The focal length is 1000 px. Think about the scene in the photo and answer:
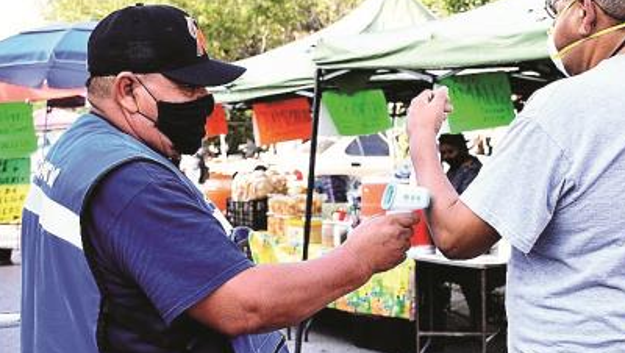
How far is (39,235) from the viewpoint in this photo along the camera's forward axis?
207 cm

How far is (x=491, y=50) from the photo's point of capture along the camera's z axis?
21.8ft

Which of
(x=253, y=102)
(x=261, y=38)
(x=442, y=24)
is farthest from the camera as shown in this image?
(x=261, y=38)

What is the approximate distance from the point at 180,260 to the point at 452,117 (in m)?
6.24

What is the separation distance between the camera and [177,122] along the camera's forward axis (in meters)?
2.18

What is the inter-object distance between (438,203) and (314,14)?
30982 mm

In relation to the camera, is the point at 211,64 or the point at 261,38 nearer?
the point at 211,64

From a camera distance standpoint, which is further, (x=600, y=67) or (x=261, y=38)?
(x=261, y=38)

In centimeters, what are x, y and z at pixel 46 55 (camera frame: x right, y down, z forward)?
(-281, -128, 1082)

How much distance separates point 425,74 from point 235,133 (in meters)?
27.5

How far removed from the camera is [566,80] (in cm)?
214

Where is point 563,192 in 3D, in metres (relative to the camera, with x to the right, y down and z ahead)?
(0.52, 0.03, 2.06)

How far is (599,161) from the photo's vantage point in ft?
6.69

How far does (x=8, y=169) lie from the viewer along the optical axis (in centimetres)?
1426

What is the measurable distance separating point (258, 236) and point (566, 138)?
740cm

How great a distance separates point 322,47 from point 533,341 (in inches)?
220

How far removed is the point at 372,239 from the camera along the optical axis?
2.07m

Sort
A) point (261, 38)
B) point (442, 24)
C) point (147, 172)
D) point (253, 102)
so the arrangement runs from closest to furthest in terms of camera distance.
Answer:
point (147, 172) → point (442, 24) → point (253, 102) → point (261, 38)

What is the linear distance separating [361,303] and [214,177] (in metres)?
5.21

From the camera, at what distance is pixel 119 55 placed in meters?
2.10

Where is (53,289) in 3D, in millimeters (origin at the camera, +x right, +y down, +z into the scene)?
(-504, 221, 2004)

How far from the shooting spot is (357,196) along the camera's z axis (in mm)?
9420

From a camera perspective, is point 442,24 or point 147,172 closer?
point 147,172
